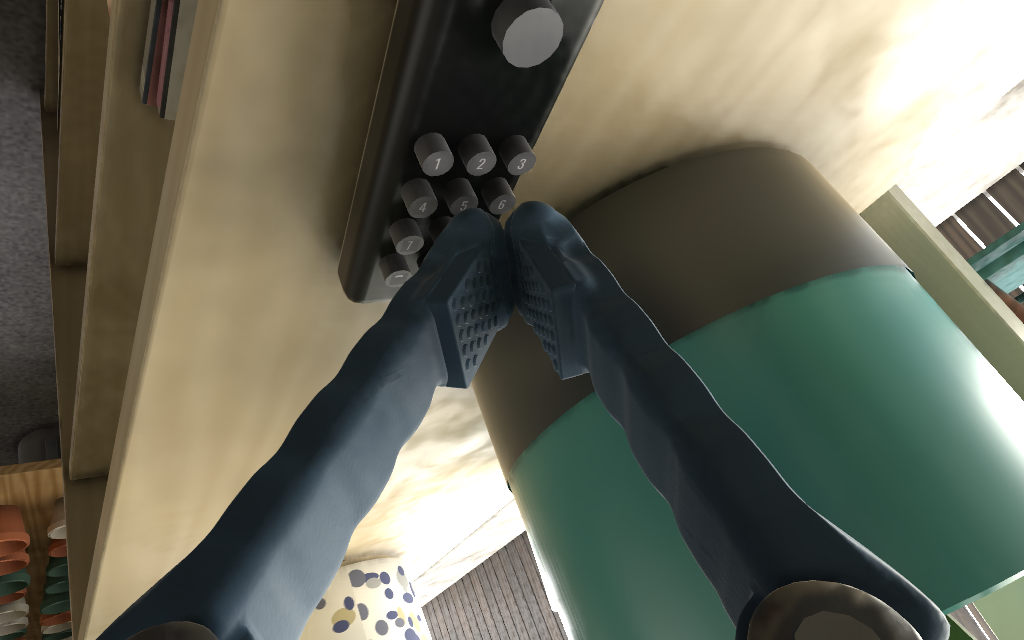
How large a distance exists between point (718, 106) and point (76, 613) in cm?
67.9

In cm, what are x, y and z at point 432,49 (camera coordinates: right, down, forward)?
(-1.7, -5.8, 13.6)

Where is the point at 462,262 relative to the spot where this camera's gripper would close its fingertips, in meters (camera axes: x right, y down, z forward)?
(-0.011, 0.004, -0.026)

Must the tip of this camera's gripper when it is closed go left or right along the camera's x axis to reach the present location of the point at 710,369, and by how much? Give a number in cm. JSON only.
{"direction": "right", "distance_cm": 6.2}

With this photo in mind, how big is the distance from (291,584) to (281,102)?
4.35 inches

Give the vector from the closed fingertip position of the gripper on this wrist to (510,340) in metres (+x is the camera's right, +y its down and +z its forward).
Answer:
(0.000, 0.026, 0.068)

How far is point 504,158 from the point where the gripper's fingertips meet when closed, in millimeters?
27

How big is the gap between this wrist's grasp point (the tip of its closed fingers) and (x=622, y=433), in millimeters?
72

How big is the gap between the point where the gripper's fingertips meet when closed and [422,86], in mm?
52

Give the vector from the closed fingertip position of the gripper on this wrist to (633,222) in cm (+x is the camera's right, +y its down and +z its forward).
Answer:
(4.3, -1.7, 4.8)

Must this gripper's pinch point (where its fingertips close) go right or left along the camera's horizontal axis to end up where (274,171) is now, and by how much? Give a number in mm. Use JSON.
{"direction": "left", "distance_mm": 63}

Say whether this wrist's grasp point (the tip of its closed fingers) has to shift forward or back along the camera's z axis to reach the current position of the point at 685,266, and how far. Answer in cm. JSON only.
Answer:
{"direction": "forward", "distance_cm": 3.5}

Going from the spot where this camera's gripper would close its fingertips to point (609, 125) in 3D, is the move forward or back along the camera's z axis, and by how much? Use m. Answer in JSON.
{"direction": "forward", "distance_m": 0.030}

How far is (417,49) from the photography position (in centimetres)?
13.6

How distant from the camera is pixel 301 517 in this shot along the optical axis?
9.7cm

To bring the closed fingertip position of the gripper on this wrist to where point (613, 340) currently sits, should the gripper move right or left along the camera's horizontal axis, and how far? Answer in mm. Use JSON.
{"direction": "right", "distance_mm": 20}

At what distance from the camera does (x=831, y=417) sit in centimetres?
18.3

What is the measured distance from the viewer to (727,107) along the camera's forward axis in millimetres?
222

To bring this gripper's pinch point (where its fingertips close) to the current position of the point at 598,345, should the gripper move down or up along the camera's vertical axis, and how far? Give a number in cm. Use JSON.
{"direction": "down", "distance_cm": 2.3}

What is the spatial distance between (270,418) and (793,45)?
0.252 m
